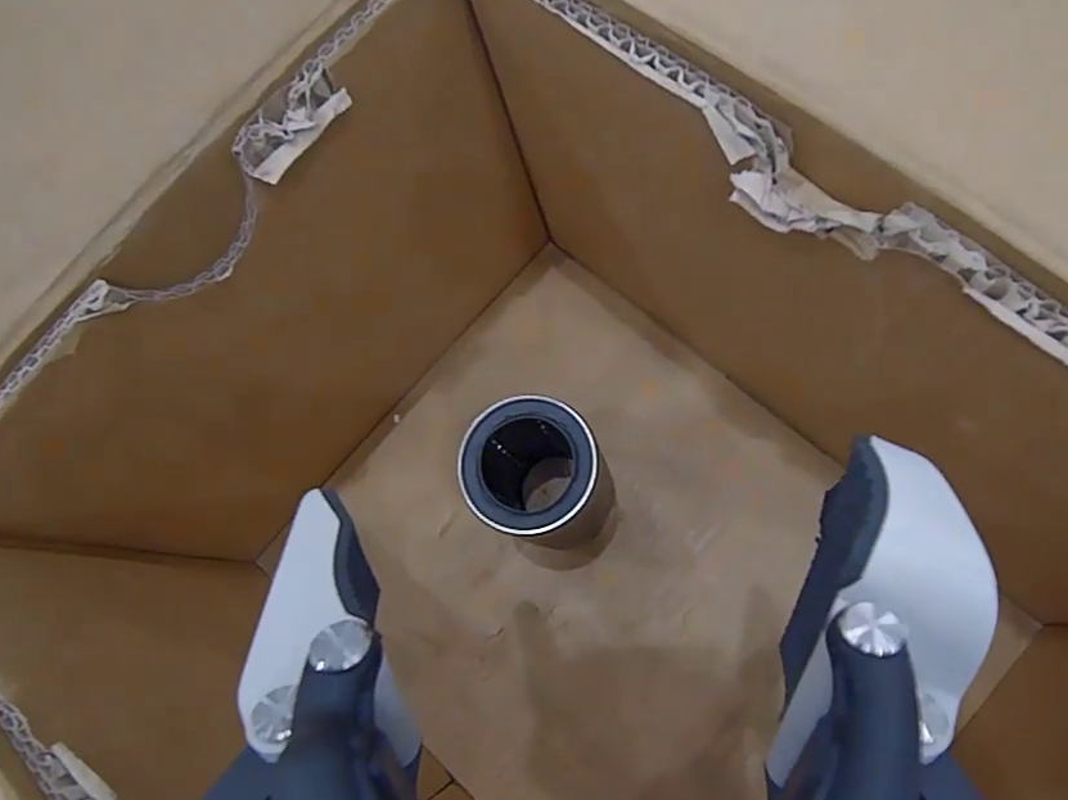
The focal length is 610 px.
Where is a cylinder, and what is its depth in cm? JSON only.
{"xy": [532, 474], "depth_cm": 27.0}
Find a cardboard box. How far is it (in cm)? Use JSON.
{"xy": [1053, 163], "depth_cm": 12.3}
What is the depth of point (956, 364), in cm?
15.8
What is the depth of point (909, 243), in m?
0.14
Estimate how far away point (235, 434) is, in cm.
23.2
